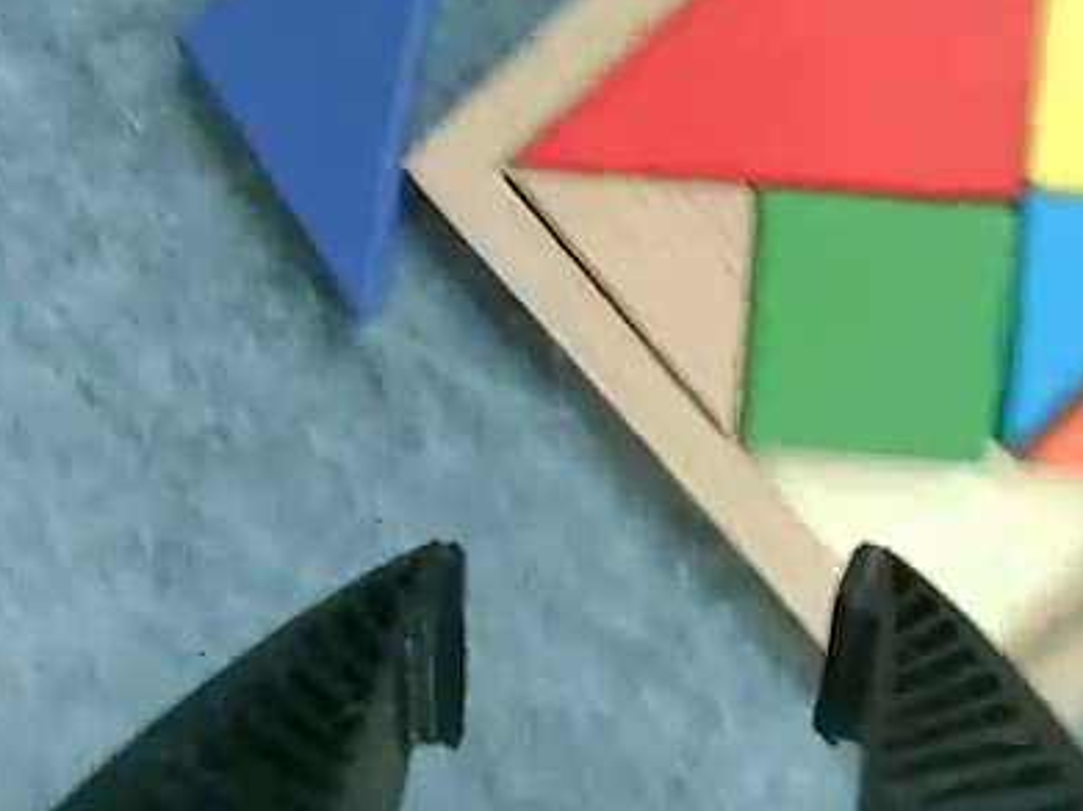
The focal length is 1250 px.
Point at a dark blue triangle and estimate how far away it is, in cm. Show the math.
Location: (333, 56)
Opposite edges: (182, 42), (416, 85)
Size in pixels = sqrt((416 - 182)**2 + (85 - 42)**2) = 238 px
Physical size ~ 3.3 cm
Depth = focal length * physical size / size in pixels = 1250 * 3.3 / 238 = 17.3 cm
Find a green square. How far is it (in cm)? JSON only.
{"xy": [876, 316], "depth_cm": 17.2}
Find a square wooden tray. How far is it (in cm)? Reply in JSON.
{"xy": [594, 333], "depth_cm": 17.7}
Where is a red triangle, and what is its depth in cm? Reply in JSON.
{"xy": [876, 12], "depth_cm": 16.8}
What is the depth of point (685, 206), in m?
0.174
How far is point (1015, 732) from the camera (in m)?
0.095
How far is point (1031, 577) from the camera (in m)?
0.184
